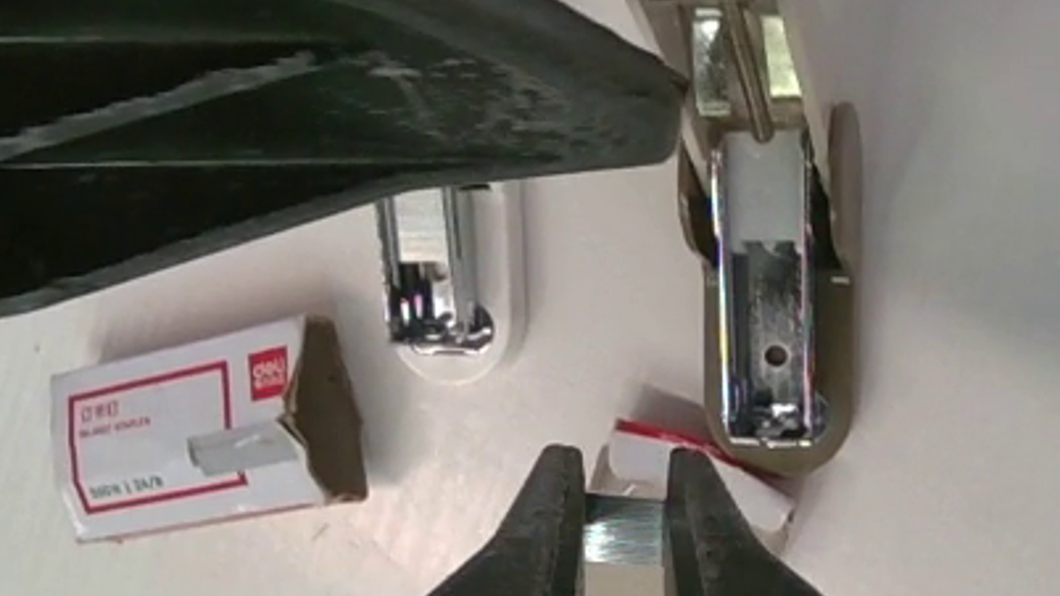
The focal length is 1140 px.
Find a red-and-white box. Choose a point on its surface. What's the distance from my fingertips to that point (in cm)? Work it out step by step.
Where the fingertips would meet: at (628, 472), depth ≈ 14.9 cm
Red-and-white box: at (201, 431), depth ≈ 23.2 cm
Ahead = object depth − fingertip depth = 23.2 − 14.9 = 8.3 cm
Right of the fingertips ≈ -8.8 cm
Down from the fingertips ≈ 0.1 cm
Straight-line distance = √(ahead² + right² + down²) = √(8.3² + (-8.8)² + 0.1²) = 12.1 cm
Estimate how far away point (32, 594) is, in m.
0.27
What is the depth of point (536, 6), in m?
0.10
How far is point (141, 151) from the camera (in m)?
0.11
